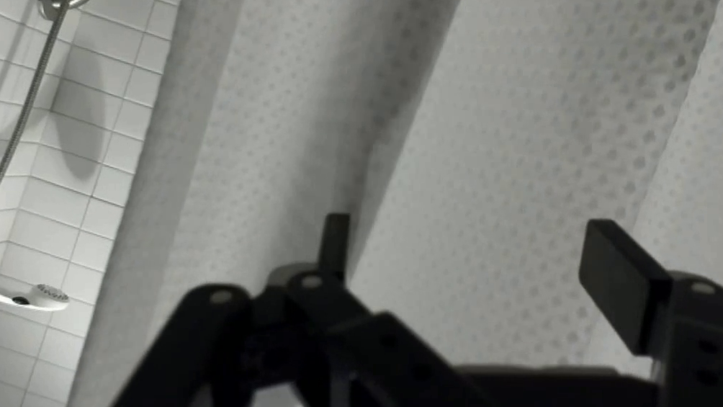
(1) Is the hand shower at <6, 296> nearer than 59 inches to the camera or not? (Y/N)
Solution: Y
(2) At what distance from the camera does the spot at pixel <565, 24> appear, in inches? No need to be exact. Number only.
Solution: 8
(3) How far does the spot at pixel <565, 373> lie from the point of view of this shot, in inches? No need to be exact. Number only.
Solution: 4
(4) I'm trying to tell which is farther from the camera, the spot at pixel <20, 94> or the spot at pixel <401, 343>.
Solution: spot at pixel <20, 94>
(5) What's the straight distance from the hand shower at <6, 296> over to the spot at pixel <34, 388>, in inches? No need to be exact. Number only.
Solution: 12
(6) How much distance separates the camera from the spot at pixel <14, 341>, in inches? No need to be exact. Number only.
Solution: 46
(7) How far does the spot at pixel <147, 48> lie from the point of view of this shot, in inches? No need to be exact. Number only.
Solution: 44
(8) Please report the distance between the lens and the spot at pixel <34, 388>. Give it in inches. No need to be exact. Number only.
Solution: 46
